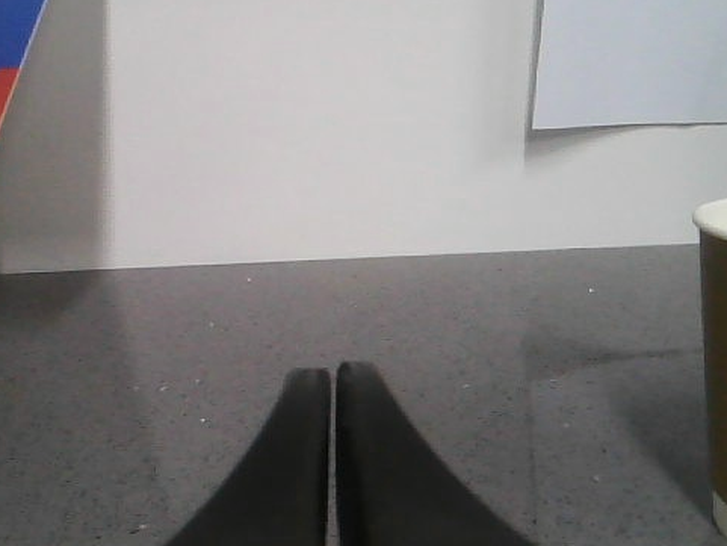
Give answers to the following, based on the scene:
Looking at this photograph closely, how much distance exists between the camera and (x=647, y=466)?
361mm

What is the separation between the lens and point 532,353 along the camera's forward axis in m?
0.484

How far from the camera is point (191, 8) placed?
607 millimetres

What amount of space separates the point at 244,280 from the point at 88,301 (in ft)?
0.416

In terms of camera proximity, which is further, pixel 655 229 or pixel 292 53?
pixel 655 229

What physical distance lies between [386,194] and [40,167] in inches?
11.93

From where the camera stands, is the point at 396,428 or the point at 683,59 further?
the point at 683,59

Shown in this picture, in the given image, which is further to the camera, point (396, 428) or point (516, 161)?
point (516, 161)

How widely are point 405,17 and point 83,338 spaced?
36.6 cm

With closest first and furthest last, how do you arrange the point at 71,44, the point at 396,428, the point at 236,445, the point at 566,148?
the point at 396,428 < the point at 236,445 < the point at 71,44 < the point at 566,148

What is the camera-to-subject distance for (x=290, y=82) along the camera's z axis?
632 mm

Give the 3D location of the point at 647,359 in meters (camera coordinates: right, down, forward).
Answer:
(0.173, 0.052, 0.474)

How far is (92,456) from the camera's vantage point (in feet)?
1.239

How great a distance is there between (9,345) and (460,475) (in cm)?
33.5

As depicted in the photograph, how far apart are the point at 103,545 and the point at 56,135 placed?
41.8 cm

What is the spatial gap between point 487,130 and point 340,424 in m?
0.586

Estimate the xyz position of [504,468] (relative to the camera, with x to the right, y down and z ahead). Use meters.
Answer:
(0.065, 0.091, 0.360)

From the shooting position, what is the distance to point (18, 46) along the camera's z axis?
45.5 centimetres

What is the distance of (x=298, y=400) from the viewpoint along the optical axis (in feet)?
0.338

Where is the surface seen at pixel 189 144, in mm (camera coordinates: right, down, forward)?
(-151, -112, 638)

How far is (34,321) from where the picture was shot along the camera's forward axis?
1.825 ft

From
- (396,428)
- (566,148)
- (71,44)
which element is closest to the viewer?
(396,428)

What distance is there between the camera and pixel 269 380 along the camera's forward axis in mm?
453
